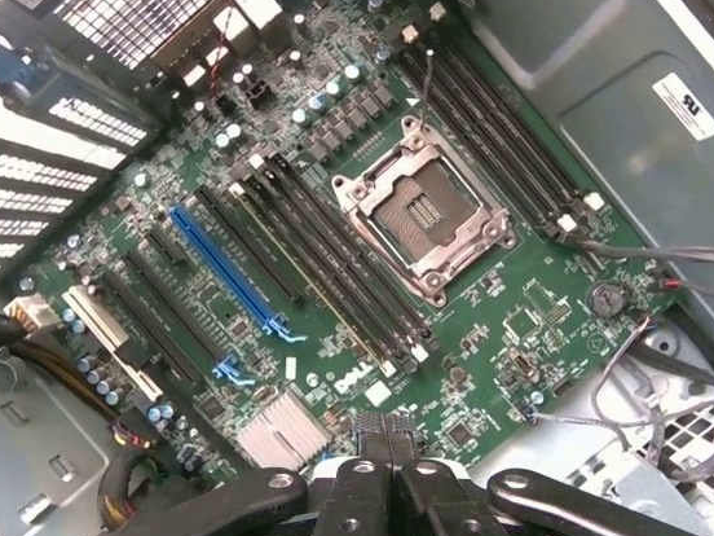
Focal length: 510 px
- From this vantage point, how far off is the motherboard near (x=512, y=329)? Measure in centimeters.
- Approximately 31.8 cm.
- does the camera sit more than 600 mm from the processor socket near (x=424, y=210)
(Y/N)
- N
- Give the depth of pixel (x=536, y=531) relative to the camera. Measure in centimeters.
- Its depth is about 9.5 cm.
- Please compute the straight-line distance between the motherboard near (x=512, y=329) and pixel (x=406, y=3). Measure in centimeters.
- Around 21.0 cm, point to point.
